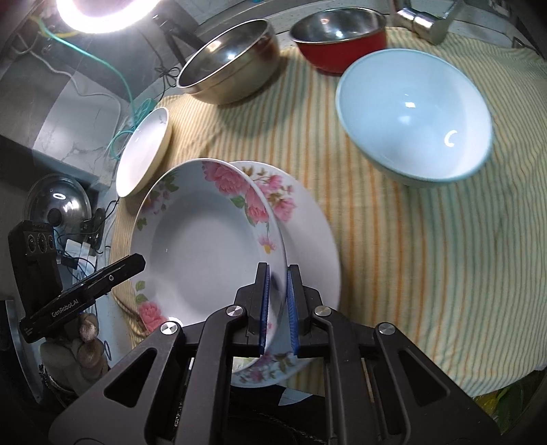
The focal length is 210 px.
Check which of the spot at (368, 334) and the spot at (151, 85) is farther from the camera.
The spot at (151, 85)
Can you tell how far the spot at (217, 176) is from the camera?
15.5 centimetres
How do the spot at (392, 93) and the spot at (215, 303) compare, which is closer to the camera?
The spot at (392, 93)
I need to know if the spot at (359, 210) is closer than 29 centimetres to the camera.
Yes
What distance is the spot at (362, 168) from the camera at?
15.7 centimetres
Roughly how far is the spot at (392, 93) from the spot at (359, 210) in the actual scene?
9.7 centimetres
